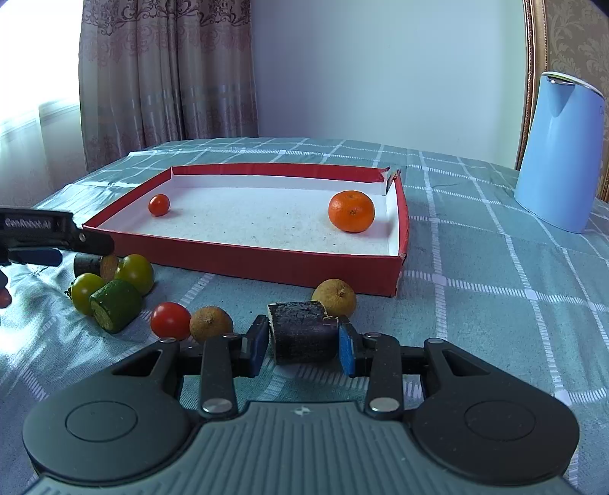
Camera-to-stubby dark purple eggplant chunk range? I need it in m.
~0.126 m.
Estimate the real-world distance between the small red cherry tomato at column 159, row 205 and the wrinkly teal checked cloth at column 476, row 289. I need it in m.
~0.348 m.
What's the actual width across the dimpled orange mandarin? I need it in m.
~0.045 m.
Which would the camera see as farther away: the small red cherry tomato or the wrinkly teal checked cloth?
The small red cherry tomato.
Please identify which of the shallow red cardboard box and the dimpled orange mandarin is nearest the camera.
The shallow red cardboard box.
